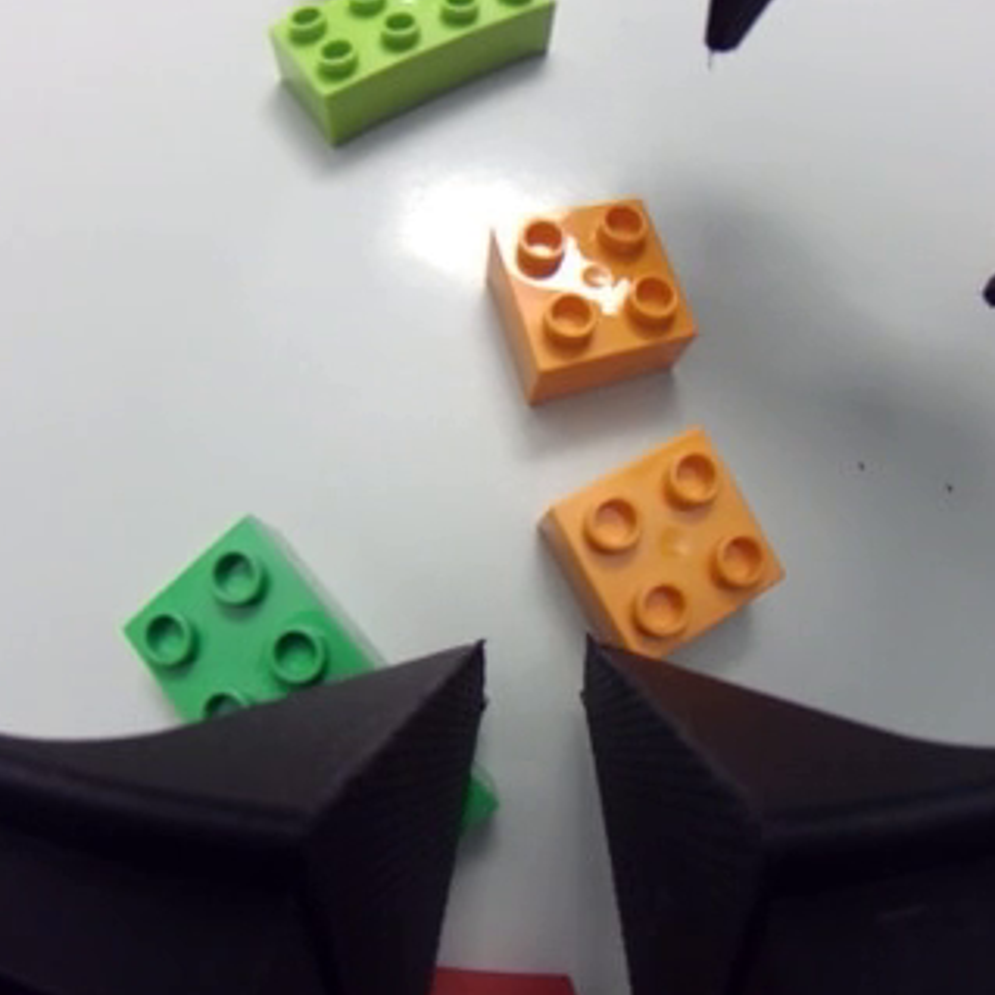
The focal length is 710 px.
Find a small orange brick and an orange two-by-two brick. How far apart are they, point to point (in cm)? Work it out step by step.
Small orange brick: pixel (656, 538), depth ≈ 11.8 cm
Orange two-by-two brick: pixel (584, 288), depth ≈ 12.7 cm
Difference in the image plane ≈ 4.6 cm
Depth difference = 12.7 - 11.8 = 0.9 cm
Total distance = sqrt(difference in the image plane^2 + depth difference^2) = sqrt(4.6^2 + 0.9^2) = 4.7 cm
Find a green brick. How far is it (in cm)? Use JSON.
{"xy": [441, 23], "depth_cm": 14.0}
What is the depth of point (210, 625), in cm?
10.6
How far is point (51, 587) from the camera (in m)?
0.122
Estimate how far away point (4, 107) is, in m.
0.146
